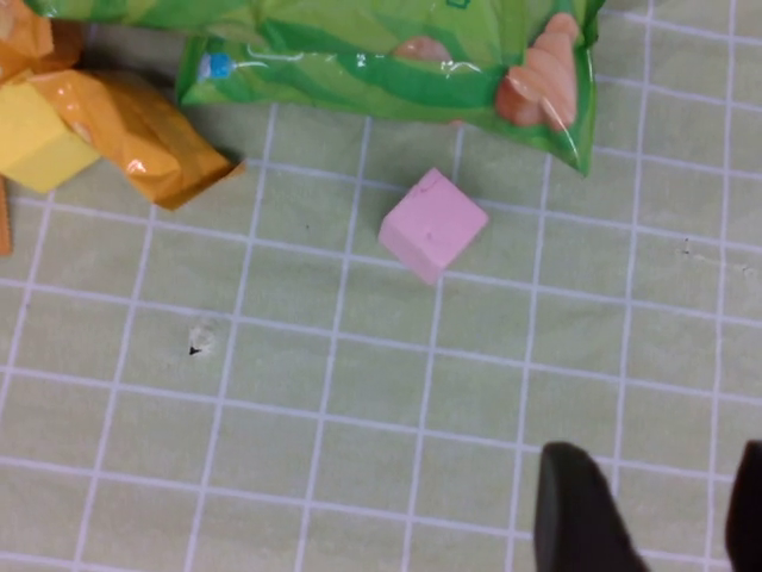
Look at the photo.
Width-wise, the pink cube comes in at 2 inches.
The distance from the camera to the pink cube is 13 inches.
